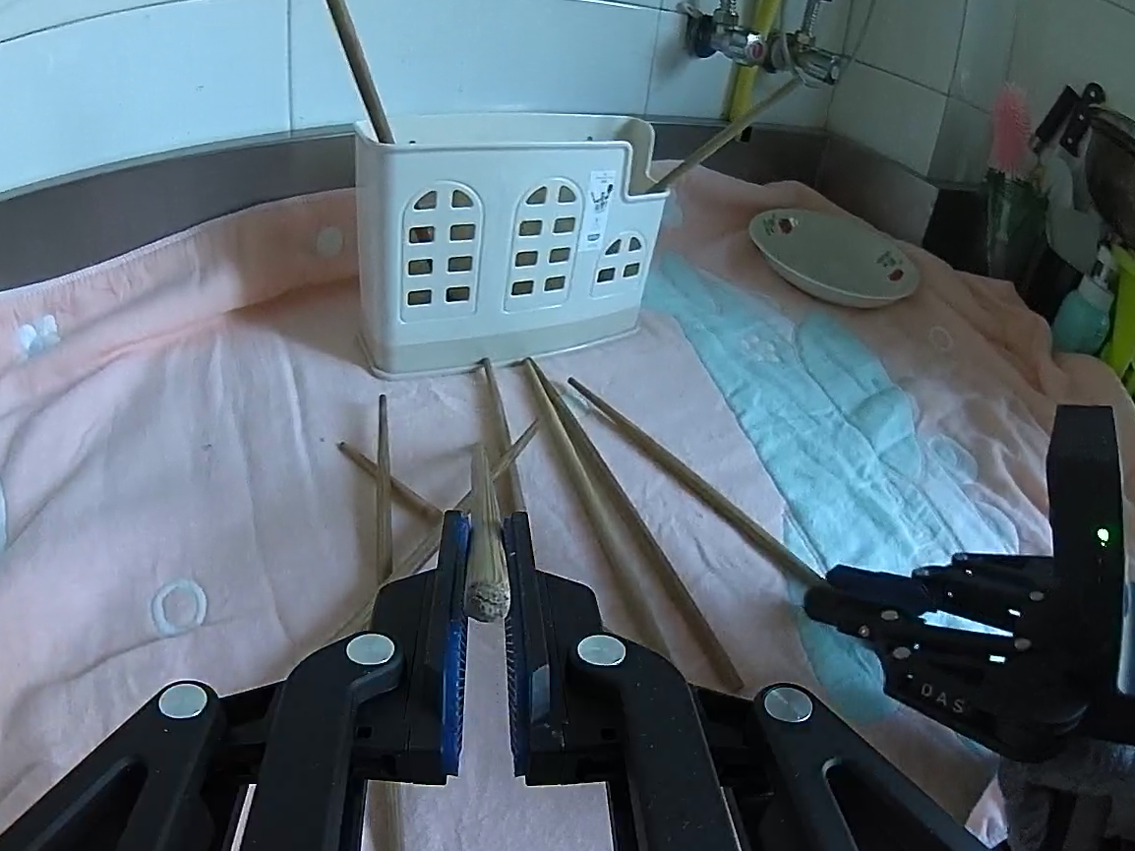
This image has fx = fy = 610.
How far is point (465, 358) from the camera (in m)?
0.371
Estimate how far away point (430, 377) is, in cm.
36.5
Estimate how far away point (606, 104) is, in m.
0.510
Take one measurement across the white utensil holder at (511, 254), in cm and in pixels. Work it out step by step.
Actual size ≈ 15.6 cm
Edge pixels: (508, 114), (518, 359)
Apparent size = √((518 − 508)² + (359 − 114)²) = 245 px
